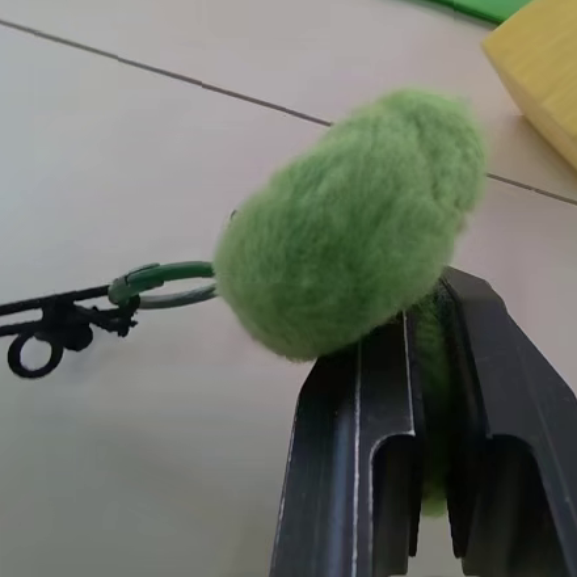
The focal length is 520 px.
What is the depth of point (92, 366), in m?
0.116
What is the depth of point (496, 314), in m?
0.072
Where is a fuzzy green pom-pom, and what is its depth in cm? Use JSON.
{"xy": [357, 222], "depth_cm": 6.3}
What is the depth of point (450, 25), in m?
0.256
